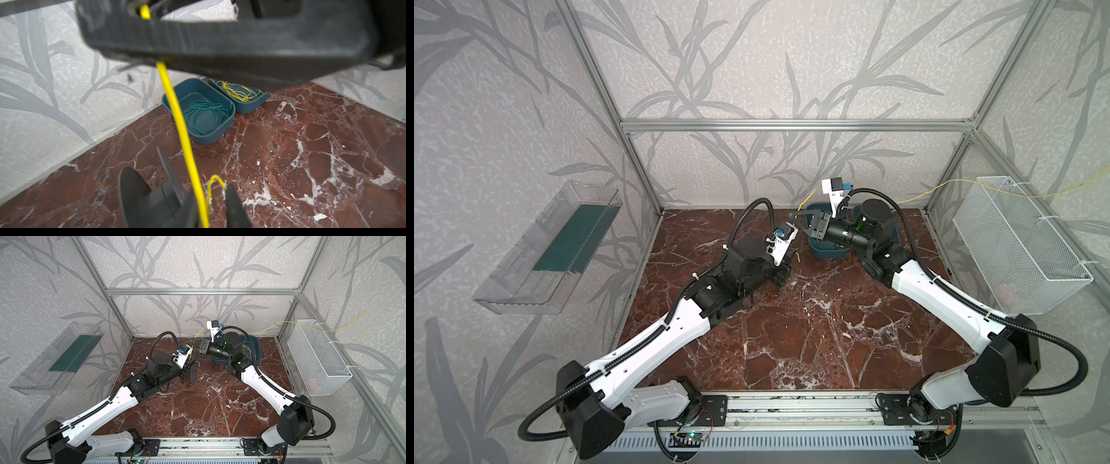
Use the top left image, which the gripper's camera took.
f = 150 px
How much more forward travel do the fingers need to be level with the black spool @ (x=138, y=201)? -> About 9.6 cm.
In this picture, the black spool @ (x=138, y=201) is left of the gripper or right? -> Left.
